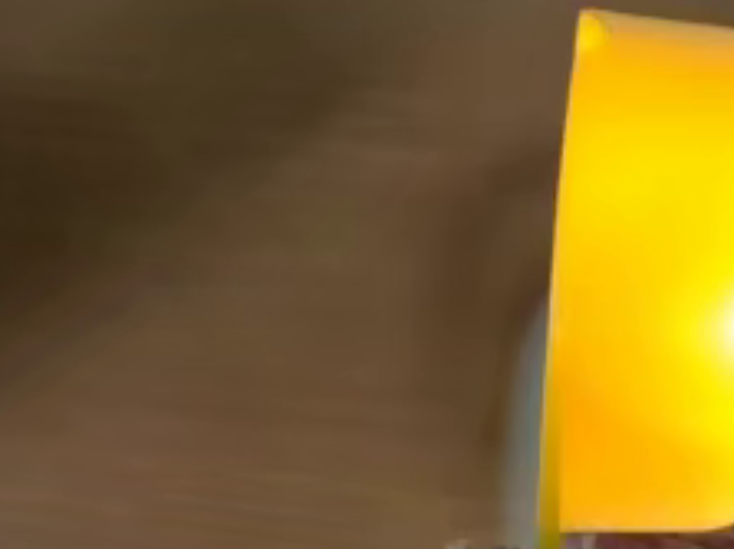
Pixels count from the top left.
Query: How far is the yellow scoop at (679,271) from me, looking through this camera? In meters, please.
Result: 0.099 meters
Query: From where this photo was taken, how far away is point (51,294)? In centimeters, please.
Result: 36.4 centimeters
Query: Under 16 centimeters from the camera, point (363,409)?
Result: nope
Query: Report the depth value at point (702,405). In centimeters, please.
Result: 10.1 centimeters
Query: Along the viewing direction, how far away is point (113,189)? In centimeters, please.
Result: 37.4 centimeters
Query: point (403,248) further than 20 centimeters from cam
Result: yep
